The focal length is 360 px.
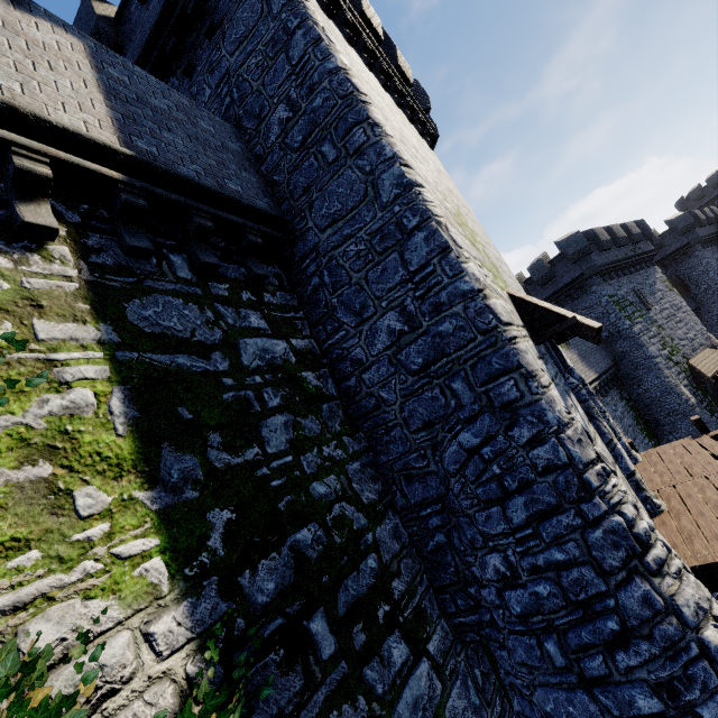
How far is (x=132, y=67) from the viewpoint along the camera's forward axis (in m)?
5.86

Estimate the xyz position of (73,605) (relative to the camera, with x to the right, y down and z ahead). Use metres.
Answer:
(-2.09, 1.80, 2.63)

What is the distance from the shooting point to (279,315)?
6.32 m

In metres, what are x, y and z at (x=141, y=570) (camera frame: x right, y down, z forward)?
(-1.83, 1.79, 3.03)

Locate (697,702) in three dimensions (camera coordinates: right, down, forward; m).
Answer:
(3.54, 3.60, 3.76)

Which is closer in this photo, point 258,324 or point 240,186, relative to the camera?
point 258,324

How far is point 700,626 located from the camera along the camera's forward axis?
407 centimetres

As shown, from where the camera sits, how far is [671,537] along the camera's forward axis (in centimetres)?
572

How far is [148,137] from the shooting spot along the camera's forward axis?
525 cm

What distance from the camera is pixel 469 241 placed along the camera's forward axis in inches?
282

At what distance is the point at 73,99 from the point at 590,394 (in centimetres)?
1217

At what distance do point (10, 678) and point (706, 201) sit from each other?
260ft

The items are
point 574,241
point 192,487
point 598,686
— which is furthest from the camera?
point 574,241

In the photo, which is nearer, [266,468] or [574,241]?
[266,468]

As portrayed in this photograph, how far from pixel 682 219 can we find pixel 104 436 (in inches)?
1907

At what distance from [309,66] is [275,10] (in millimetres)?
1697

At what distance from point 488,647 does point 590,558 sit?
51.2 ft

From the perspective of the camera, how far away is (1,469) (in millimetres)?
2705

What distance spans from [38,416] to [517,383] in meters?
5.34

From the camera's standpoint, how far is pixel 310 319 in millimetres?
6973

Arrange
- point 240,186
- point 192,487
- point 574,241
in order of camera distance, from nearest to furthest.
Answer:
point 192,487, point 240,186, point 574,241

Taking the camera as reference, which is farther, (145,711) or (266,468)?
(266,468)

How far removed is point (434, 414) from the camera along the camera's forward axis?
223 inches
